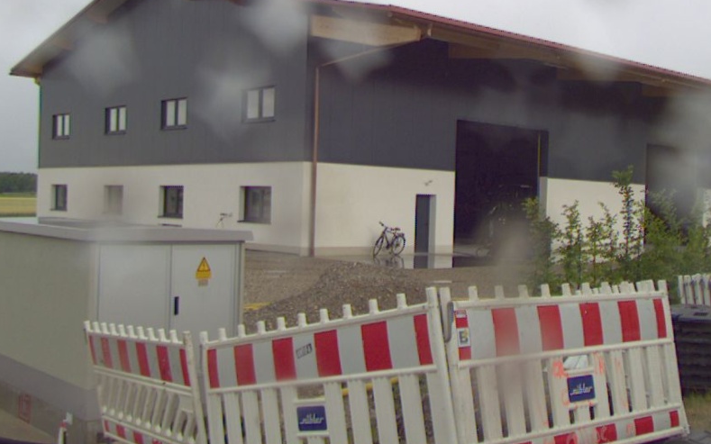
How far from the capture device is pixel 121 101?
39048 millimetres

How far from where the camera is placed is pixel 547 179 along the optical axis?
38.6 meters

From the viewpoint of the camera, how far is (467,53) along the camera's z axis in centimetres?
3334

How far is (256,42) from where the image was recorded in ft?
103

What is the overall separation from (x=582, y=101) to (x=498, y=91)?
5.74m

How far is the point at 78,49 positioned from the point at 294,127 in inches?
678

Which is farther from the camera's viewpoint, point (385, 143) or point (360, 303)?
point (385, 143)

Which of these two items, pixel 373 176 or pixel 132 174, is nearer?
pixel 373 176

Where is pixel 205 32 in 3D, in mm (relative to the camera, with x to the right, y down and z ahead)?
(-5769, -6929, 33857)

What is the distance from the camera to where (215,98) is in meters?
33.3

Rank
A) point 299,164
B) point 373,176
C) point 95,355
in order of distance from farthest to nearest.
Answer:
1. point 373,176
2. point 299,164
3. point 95,355

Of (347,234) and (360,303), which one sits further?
(347,234)

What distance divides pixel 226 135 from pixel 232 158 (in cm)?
92

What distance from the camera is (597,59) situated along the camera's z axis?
31.9m

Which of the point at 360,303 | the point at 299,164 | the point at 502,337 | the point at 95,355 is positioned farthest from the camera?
the point at 299,164

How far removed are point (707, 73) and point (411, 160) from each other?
13.6 meters

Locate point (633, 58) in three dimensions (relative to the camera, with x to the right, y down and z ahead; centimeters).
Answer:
(1011, -577, 3305)

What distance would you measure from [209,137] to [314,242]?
6897mm

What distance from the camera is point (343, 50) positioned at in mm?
30430

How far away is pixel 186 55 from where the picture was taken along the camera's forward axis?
115 feet

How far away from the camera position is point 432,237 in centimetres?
3403

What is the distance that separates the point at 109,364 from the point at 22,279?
3535mm

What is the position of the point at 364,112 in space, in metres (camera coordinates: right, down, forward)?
(0.28, -3.67, 31.12)
